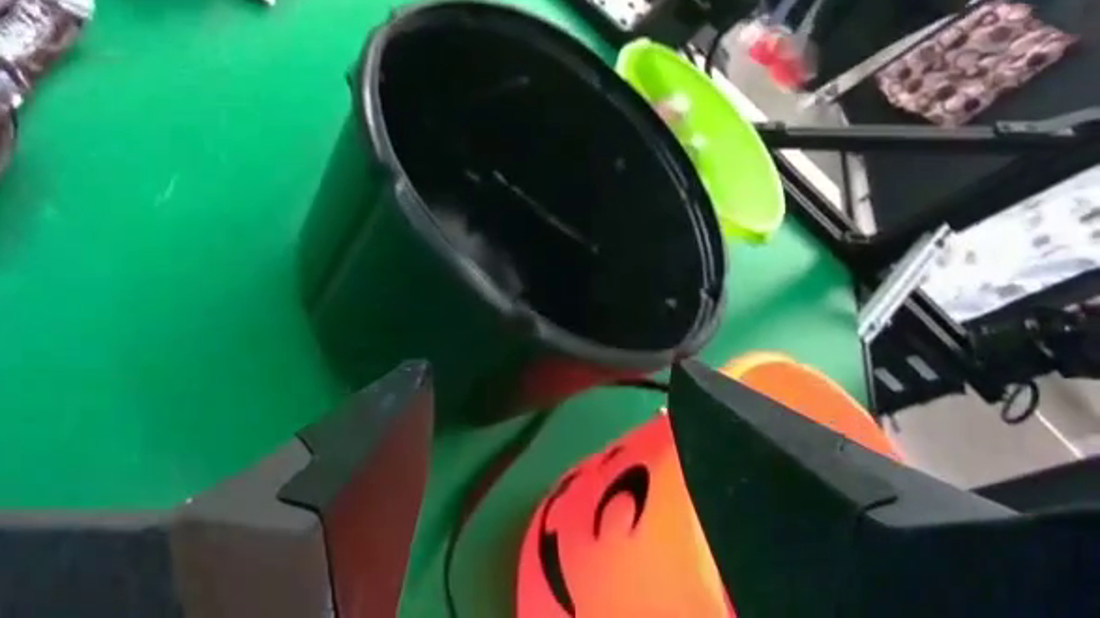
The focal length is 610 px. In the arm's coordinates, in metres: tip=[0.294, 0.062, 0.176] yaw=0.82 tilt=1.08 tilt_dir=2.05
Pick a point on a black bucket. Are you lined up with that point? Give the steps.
Black bucket: at (514, 251)
Where the gripper would land if lowered vertically: (278, 575)
Offset right in the picture ≈ 0.088 m
Offset up in the picture ≈ 0.178 m
Picture right, in the arm's axes = (cos(yaw), sin(yaw)) = (cos(0.82), sin(0.82)) = (0.682, 0.731)
Picture up, in the arm's axes = (-sin(yaw), cos(yaw)) = (-0.731, 0.682)
Move = offset right × picture right + offset up × picture up = 0.088 × (0.682, 0.731) + 0.178 × (-0.731, 0.682) = (-0.070, 0.186) m
New position = tip + move = (0.294, 0.062) + (-0.070, 0.186) = (0.224, 0.248) m
Length of the move = √((-0.070)² + 0.186²) = 0.199 m
Lined up (within 0.02 m)? 0.199 ≥ 0.02, so no
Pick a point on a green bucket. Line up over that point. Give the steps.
Green bucket: at (718, 137)
Where the gripper would land if lowered vertically: (278, 575)
Offset right in the picture ≈ 0.226 m
Offset up in the picture ≈ 0.303 m
Picture right, in the arm's axes = (cos(yaw), sin(yaw)) = (cos(0.82), sin(0.82)) = (0.682, 0.731)
Picture up, in the arm's axes = (-sin(yaw), cos(yaw)) = (-0.731, 0.682)
Move = offset right × picture right + offset up × picture up = 0.226 × (0.682, 0.731) + 0.303 × (-0.731, 0.682) = (-0.067, 0.372) m
New position = tip + move = (0.294, 0.062) + (-0.067, 0.372) = (0.227, 0.434) m
Length of the move = √((-0.067)² + 0.372²) = 0.378 m
Lined up before the move (within 0.02 m)? 0.378 ≥ 0.02, so no
